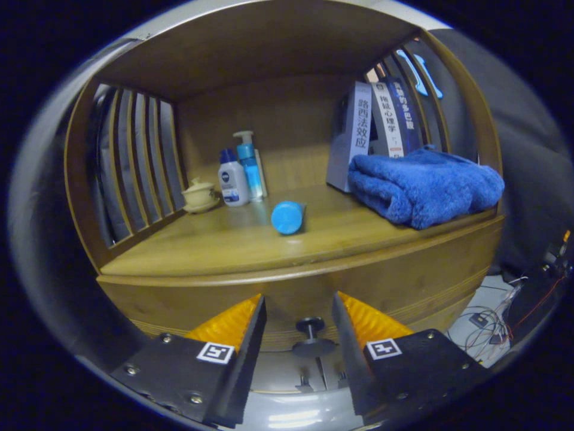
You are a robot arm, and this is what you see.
estimated depth of the surface at [219, 239] ... 21.7 centimeters
small lidded cup position in the image ... [200, 194]
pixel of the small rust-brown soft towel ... Not found
pixel of the blue cylinder ... [288, 217]
folded blue towel in frame ... Yep
